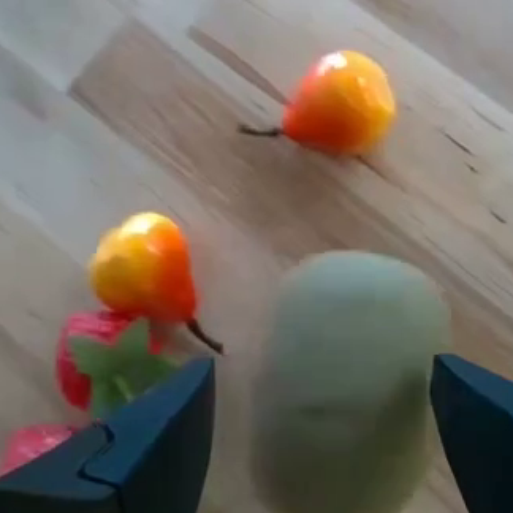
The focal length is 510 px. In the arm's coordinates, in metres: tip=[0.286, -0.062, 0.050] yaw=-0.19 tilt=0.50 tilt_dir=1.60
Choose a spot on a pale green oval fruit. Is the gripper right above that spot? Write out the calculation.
Pale green oval fruit: pixel (360, 331)
Where the gripper would land: (333, 369)
Error right in the picture ≈ 0.006 m
Error up in the picture ≈ 0.008 m
Picture right, in the arm's axes = (cos(yaw), sin(yaw)) = (cos(-0.19), sin(-0.19)) = (0.982, -0.189)
Picture up, in the arm's axes = (-sin(yaw), cos(yaw)) = (0.189, 0.982)
Move = error right × picture right + error up × picture up = 0.006 × (0.982, -0.189) + 0.008 × (0.189, 0.982) = (0.007, 0.007) m
New position = tip + move = (0.286, -0.062) + (0.007, 0.007) = (0.293, -0.055) m
Length of the move = √(0.007² + 0.007²) = 0.010 m
Lined up (within 0.02 m)? 0.010 < 0.02, so yes
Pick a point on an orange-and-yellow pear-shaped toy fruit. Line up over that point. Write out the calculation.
Orange-and-yellow pear-shaped toy fruit: pixel (342, 110)
Where the gripper would land: (333, 369)
Error right in the picture ≈ 0.003 m
Error up in the picture ≈ 0.075 m
Picture right, in the arm's axes = (cos(yaw), sin(yaw)) = (cos(-0.19), sin(-0.19)) = (0.982, -0.189)
Picture up, in the arm's axes = (-sin(yaw), cos(yaw)) = (0.189, 0.982)
Move = error right × picture right + error up × picture up = 0.003 × (0.982, -0.189) + 0.075 × (0.189, 0.982) = (0.017, 0.073) m
New position = tip + move = (0.286, -0.062) + (0.017, 0.073) = (0.303, 0.011) m
Length of the move = √(0.017² + 0.073²) = 0.075 m
Already lined up (within 0.02 m)? 0.075 ≥ 0.02, so no
